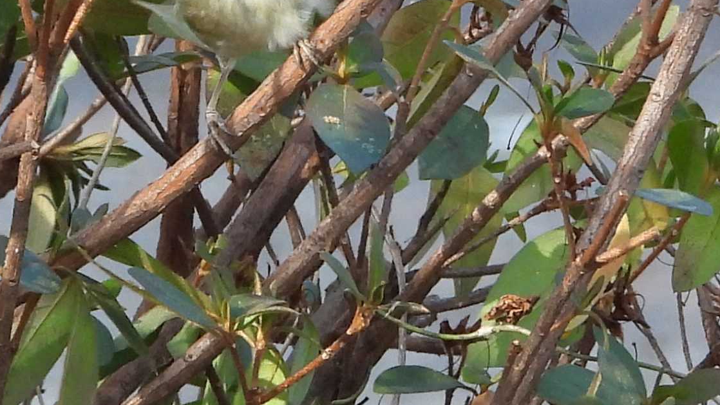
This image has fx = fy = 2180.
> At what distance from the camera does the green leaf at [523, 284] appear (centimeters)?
Roughly 64.2 cm.
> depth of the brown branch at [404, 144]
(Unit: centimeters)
64.5 cm from the camera.
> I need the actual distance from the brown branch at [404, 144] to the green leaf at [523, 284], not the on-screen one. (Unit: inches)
2.1 in or so.
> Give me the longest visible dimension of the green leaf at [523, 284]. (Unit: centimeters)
Around 5.2 cm long.
